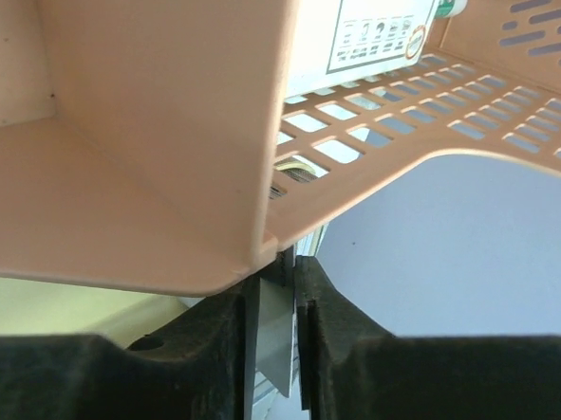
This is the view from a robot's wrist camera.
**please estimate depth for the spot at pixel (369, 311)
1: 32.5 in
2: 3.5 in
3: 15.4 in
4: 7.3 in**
3

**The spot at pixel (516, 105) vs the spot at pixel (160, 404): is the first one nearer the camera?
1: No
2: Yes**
1

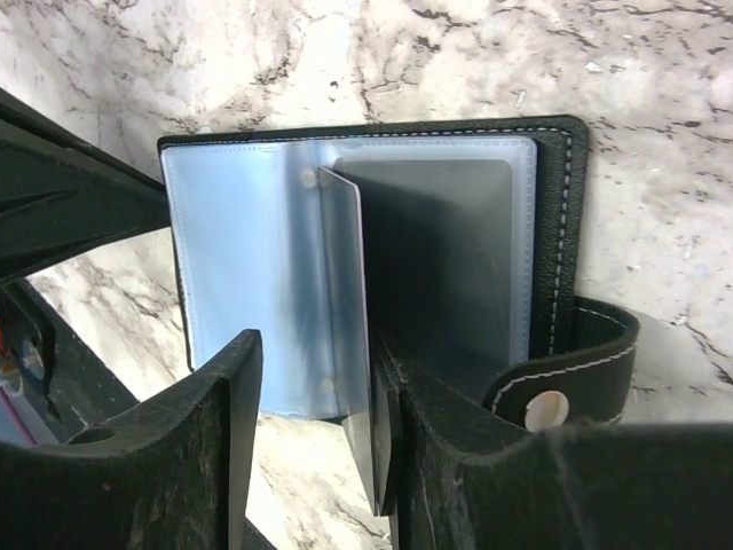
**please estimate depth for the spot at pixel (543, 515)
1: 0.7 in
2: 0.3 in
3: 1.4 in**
3

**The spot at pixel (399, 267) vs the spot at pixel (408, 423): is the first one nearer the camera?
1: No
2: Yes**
1

